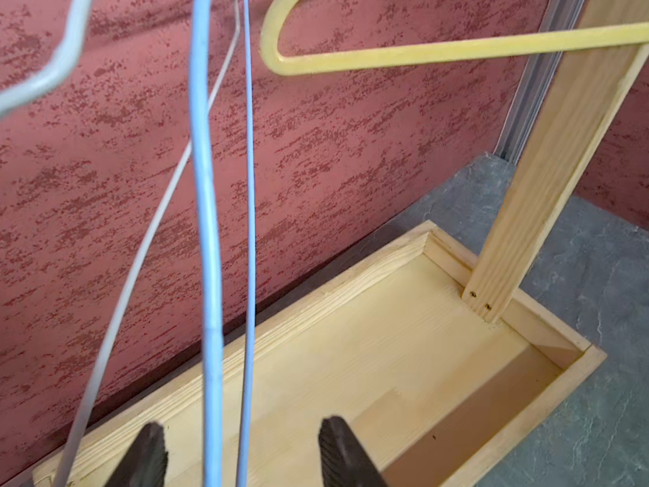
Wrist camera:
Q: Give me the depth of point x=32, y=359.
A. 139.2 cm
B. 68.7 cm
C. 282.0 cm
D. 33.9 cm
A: D.
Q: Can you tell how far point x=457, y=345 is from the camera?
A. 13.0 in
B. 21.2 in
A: B.
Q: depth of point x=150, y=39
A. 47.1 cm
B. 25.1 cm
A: B.
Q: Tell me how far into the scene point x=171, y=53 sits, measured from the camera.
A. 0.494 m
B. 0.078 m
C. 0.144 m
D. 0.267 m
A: D.
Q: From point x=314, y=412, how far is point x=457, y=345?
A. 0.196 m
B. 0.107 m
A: A.
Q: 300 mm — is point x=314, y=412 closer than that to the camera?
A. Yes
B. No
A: B.
